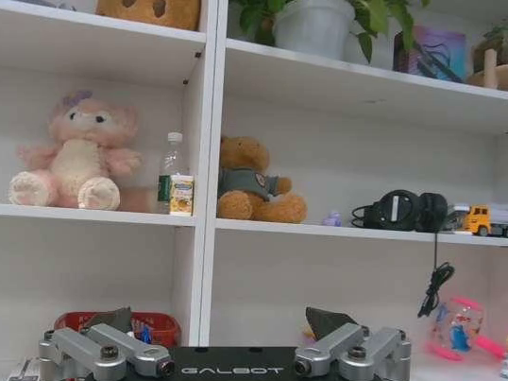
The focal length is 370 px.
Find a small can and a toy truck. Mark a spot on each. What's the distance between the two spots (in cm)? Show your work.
Small can: at (181, 183), depth ≈ 71.4 cm
Toy truck: at (485, 219), depth ≈ 96.7 cm
Difference across the image ≈ 79.4 cm
Depth difference = 96.7 − 71.4 = 25.3 cm
Straight-line distance = √(difference across the image² + depth difference²) = √(79.4² + 25.3²) = 83.3 cm
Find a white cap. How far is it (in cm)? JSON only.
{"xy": [173, 136], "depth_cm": 78.4}
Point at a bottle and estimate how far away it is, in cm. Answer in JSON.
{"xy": [173, 163], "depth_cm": 77.6}
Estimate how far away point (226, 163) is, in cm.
87.5
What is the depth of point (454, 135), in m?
1.110
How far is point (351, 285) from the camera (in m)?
1.034
